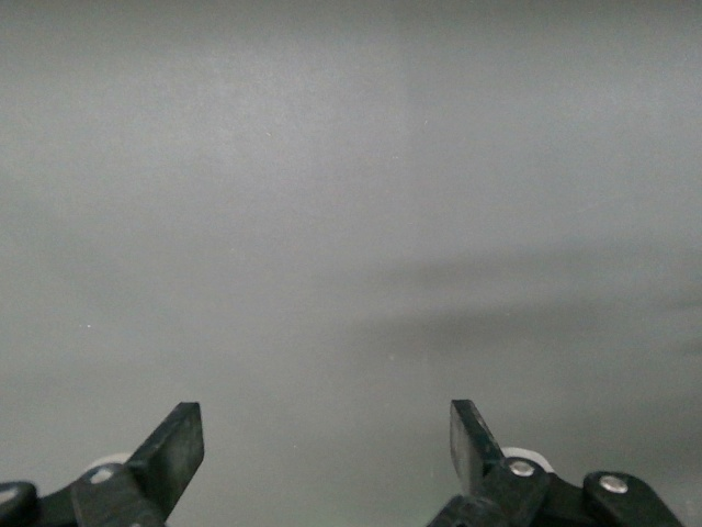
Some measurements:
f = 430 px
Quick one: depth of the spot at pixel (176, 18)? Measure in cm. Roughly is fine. Depth: 46 centimetres.
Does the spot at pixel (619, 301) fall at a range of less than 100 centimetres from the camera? yes
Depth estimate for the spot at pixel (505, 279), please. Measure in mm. Depth: 526 millimetres.
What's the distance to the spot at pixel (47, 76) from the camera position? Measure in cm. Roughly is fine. Roughly 48 centimetres.
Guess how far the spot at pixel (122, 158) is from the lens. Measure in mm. Somewhere near 495 millimetres.
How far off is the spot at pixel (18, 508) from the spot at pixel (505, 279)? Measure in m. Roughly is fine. Roughly 0.51 metres in a straight line.
